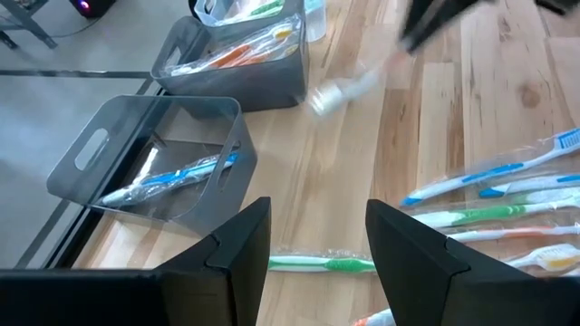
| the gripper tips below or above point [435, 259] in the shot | above |
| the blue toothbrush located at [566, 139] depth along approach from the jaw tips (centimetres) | 17.8 |
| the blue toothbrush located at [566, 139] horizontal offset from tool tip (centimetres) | right 25.6 |
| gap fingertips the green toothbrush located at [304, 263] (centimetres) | 18.0 |
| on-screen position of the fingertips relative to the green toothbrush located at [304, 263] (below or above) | above |
